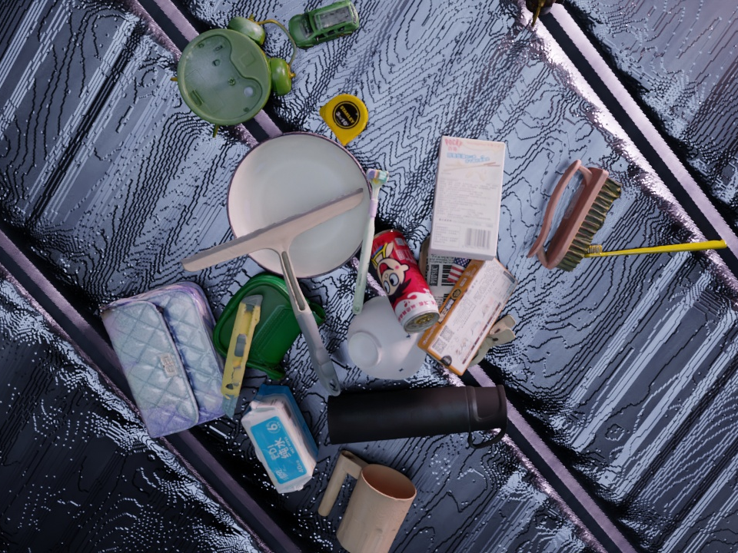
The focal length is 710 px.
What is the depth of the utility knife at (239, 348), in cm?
92.4
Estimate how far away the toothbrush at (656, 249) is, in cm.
95.4
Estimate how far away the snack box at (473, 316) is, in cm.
92.7
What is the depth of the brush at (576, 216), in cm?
92.5
